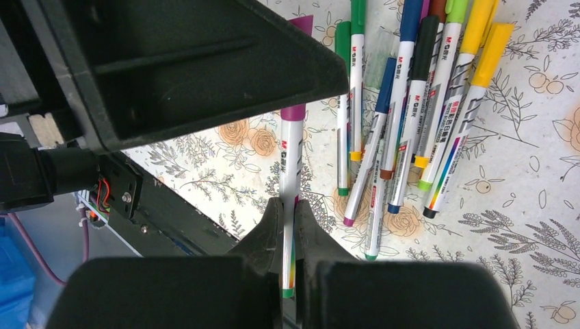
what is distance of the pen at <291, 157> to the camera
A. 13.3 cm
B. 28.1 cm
A
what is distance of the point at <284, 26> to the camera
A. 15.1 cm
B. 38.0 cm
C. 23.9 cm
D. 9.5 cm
D
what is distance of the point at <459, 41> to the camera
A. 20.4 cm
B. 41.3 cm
A
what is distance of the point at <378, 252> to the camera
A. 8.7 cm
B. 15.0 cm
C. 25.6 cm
C
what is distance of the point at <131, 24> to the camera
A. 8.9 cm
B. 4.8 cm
A
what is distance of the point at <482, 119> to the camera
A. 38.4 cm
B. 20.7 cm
B
